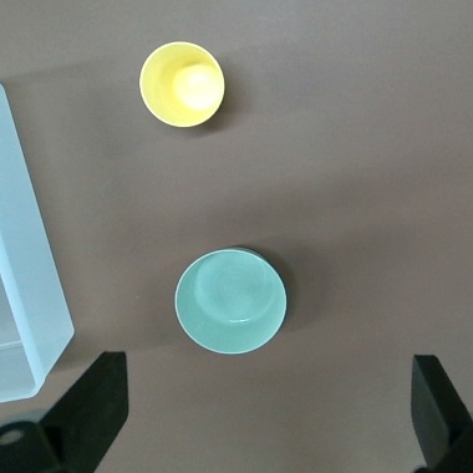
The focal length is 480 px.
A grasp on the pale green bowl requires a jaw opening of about 12.0cm.
